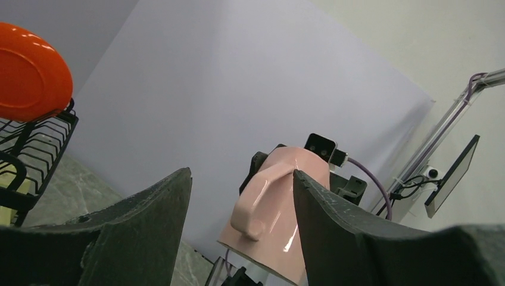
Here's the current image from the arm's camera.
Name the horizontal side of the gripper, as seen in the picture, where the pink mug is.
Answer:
Right
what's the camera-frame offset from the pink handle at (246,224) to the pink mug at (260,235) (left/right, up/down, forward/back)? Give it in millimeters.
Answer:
Right 10 millimetres; down 12 millimetres; forward 14 millimetres
